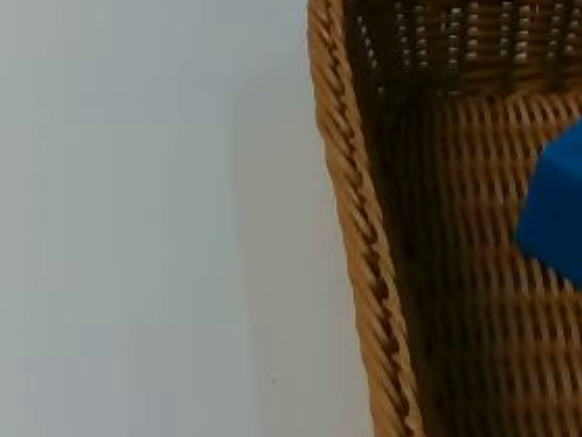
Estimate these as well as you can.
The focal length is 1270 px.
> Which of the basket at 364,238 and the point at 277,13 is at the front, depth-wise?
Should be the basket at 364,238.
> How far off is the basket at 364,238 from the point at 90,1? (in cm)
Close to 25.7cm.
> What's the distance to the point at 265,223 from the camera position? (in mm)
Approximately 543mm.
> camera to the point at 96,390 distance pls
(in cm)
Depth: 47.9cm.
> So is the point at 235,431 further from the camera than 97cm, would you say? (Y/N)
N
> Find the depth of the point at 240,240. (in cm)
I'd say 53.6cm.
